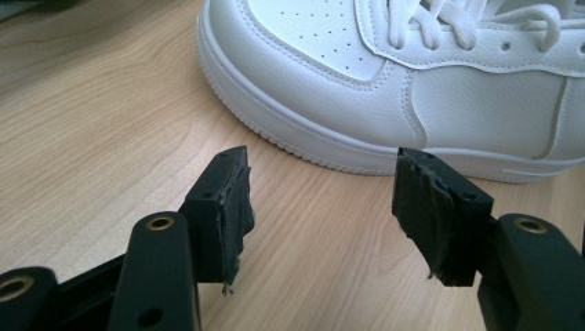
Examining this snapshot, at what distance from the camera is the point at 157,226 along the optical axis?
68 millimetres

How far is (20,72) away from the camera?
5.79 inches

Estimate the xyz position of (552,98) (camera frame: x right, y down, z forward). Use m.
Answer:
(0.127, -0.032, 0.144)

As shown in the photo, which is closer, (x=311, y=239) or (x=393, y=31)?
(x=393, y=31)

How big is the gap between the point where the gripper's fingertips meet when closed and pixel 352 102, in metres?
0.051

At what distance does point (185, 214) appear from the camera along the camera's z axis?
0.071m

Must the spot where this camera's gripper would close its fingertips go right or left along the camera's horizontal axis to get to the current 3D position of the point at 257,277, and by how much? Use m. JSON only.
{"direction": "left", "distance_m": 0.027}

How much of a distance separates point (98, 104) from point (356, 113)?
0.131 metres

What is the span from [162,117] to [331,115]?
0.296 ft

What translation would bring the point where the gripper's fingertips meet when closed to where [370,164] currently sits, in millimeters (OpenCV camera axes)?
(35, -7, 61)

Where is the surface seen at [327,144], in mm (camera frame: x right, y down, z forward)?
(19, -11, 159)

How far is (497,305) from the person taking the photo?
0.218 ft

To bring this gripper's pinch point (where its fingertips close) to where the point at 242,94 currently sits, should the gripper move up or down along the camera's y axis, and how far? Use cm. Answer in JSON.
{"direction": "up", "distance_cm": 4.2}

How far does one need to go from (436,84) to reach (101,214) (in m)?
0.167

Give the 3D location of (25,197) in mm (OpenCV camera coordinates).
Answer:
(-113, 14, 126)

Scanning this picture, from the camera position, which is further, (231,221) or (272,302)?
(272,302)

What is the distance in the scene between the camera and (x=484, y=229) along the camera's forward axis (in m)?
0.071

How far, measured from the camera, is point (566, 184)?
24.6 cm

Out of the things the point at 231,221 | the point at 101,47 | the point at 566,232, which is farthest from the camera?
the point at 566,232

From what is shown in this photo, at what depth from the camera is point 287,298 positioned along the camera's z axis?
0.465 ft

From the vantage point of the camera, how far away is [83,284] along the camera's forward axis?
60mm

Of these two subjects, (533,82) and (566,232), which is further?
(566,232)

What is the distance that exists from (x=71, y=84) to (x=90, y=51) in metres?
0.024

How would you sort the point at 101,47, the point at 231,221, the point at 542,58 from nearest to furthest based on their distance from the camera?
the point at 231,221
the point at 542,58
the point at 101,47

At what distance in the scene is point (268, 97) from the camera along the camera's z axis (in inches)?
5.78

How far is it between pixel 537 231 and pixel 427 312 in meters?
0.117

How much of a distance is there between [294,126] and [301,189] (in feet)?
0.121
